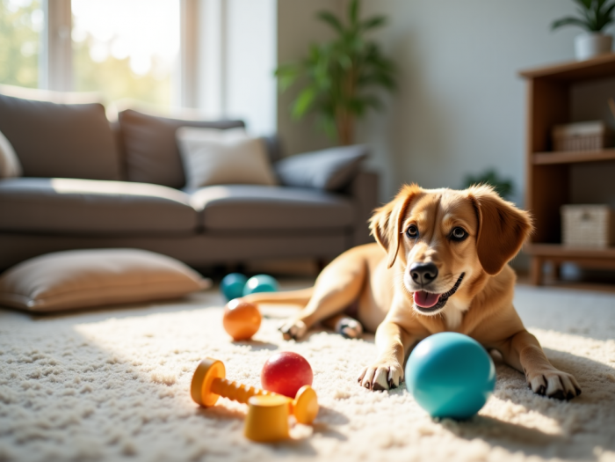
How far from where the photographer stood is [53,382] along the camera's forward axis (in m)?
1.35

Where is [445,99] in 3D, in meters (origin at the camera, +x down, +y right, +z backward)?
(-1.27, 1.34, -4.93)

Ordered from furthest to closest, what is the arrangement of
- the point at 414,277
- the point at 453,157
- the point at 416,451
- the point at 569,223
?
the point at 453,157 → the point at 569,223 → the point at 414,277 → the point at 416,451

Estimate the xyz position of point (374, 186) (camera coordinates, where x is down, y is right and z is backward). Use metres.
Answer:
(-0.36, 0.54, -4.07)

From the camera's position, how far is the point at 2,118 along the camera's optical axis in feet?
11.3

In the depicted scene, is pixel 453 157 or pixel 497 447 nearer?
pixel 497 447

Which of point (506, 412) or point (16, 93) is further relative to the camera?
point (16, 93)

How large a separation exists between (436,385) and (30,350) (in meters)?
1.30

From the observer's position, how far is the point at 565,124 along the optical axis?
391 centimetres

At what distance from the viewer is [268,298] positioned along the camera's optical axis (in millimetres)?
2223

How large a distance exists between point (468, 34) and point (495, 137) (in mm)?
1016

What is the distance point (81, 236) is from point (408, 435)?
250 centimetres

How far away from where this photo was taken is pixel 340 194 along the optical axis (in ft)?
13.2

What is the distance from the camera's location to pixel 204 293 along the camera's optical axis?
3.17m

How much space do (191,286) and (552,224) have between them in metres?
2.65

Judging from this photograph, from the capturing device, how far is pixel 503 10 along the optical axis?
4.46m

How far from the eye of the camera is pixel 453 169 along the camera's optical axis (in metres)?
4.89

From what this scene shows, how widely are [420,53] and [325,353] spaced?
13.7 ft

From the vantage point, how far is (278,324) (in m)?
2.20

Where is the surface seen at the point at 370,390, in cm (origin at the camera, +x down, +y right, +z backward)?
(41, 16, -133)

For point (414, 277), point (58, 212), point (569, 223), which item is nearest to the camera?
point (414, 277)

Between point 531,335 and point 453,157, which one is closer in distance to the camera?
point 531,335

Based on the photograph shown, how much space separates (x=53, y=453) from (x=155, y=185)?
336 centimetres
